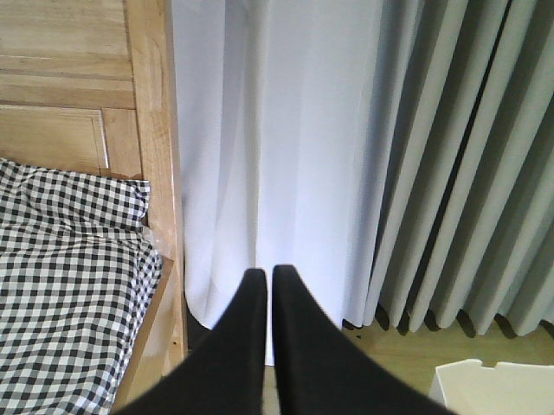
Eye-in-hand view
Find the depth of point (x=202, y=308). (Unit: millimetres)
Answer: 1033
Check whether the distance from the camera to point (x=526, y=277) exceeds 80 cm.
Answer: yes
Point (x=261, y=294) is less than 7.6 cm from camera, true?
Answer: no
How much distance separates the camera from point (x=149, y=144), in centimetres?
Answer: 82.7
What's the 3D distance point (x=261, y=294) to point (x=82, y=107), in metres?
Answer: 0.803
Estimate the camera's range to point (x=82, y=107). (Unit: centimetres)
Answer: 80.3
